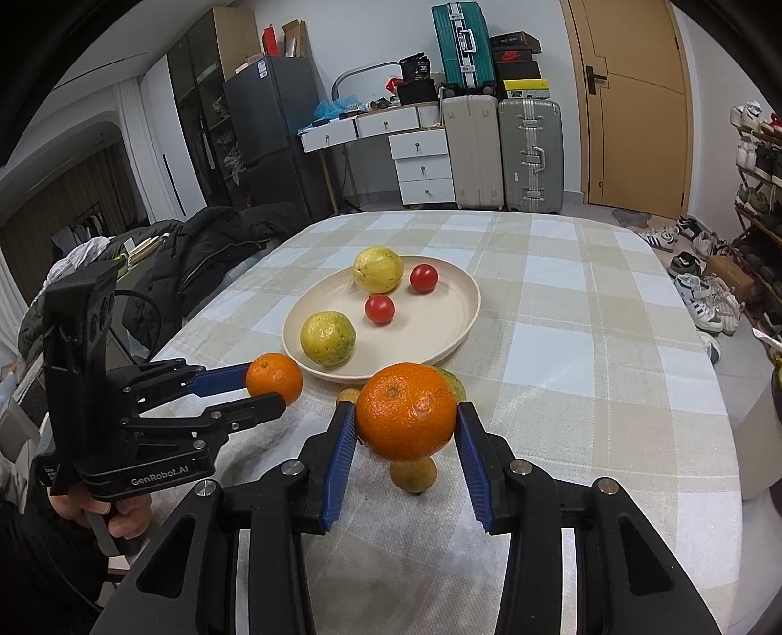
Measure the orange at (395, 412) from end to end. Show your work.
Actual span ≈ 3.9 cm
Opposite edges: (356, 412), (456, 412)
Span in pixels = 456 - 356 = 100 px
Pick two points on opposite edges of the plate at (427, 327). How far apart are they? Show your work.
Actual span ≈ 19.6 cm
Opposite edges: (283, 345), (479, 291)
Span in pixels = √((479 - 283)² + (345 - 291)²) = 203 px
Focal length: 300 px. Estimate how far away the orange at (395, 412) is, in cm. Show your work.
Distance from the camera = focal length · actual span / span in pixels = 300 · 3.9 / 100 = 11.7 cm
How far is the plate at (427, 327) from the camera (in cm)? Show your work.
Distance from the camera = focal length · actual span / span in pixels = 300 · 19.6 / 203 = 29.0 cm
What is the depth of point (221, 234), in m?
0.720
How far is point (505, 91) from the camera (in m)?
1.189
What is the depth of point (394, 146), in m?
1.535
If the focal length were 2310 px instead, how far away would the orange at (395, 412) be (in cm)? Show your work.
Distance from the camera = focal length · actual span / span in pixels = 2310 · 3.9 / 100 = 90.1 cm
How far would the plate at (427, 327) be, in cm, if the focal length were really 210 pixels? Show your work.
Distance from the camera = focal length · actual span / span in pixels = 210 · 19.6 / 203 = 20.3 cm
